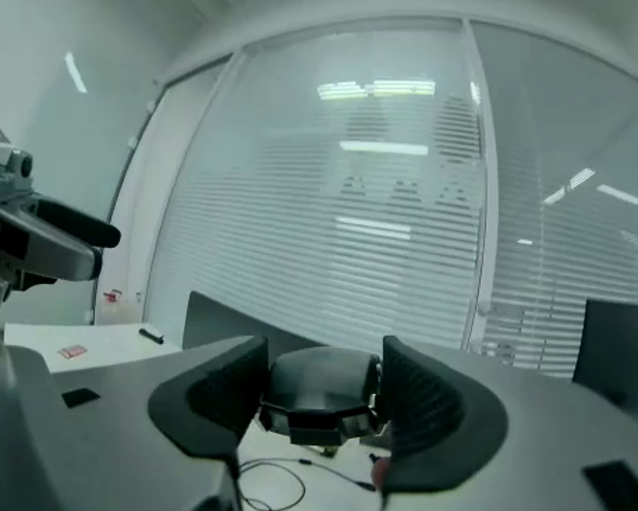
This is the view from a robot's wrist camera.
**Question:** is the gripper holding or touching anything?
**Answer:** there's a dark, rounded object between its fingers, but i can't tell for sure whether it's being held or is just part of the gripper.

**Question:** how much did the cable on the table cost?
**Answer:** i can't tell what the cable cost from a photo.

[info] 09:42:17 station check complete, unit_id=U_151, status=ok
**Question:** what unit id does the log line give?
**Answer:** the log line gives the unit id as U_151.

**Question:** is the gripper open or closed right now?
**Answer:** open, at least partly

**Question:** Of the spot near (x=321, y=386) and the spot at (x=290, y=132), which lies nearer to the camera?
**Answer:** the spot near (x=321, y=386)

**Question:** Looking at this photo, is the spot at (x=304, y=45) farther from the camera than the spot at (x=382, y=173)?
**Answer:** yes

